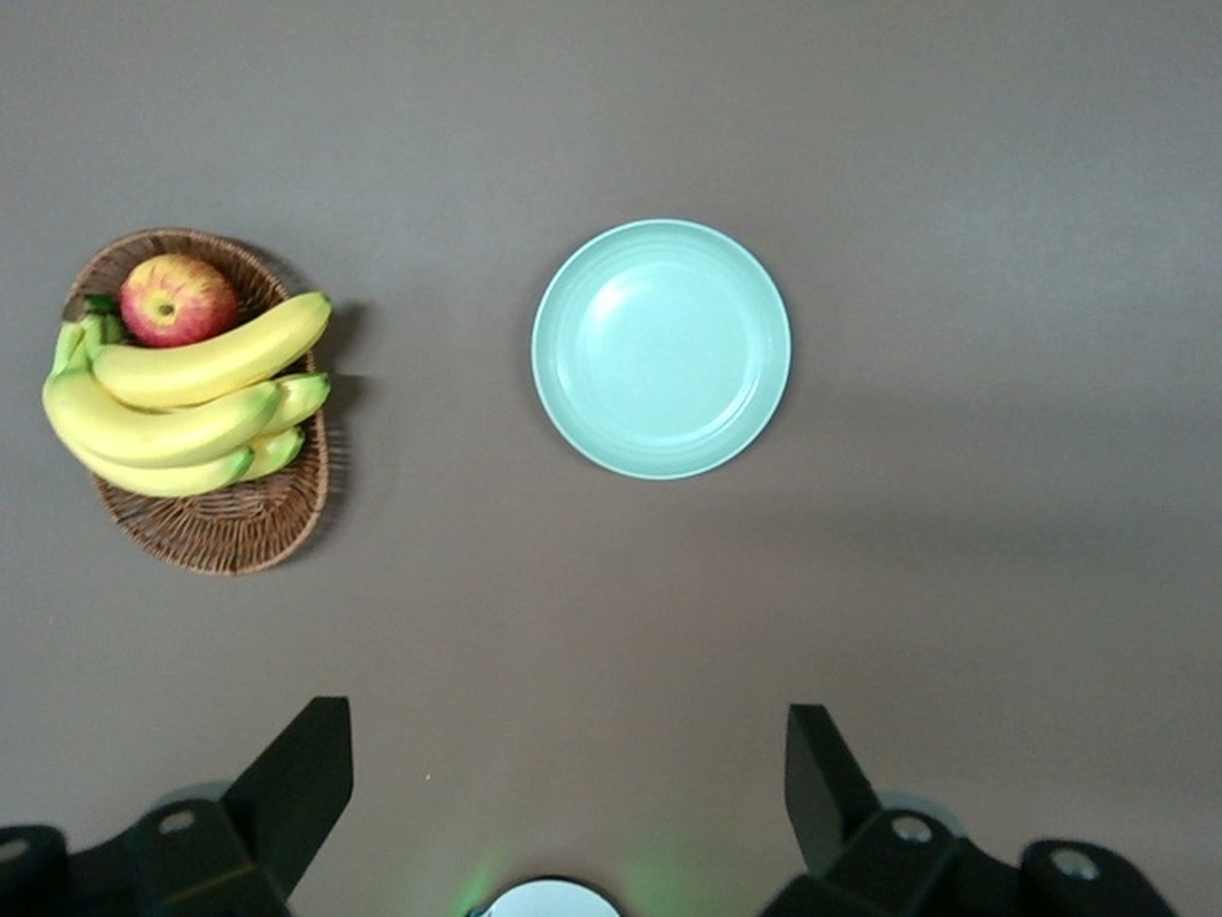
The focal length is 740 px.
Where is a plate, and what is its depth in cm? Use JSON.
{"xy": [659, 344], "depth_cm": 59.0}
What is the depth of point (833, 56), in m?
0.54
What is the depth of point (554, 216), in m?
0.57
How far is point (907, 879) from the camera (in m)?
0.09
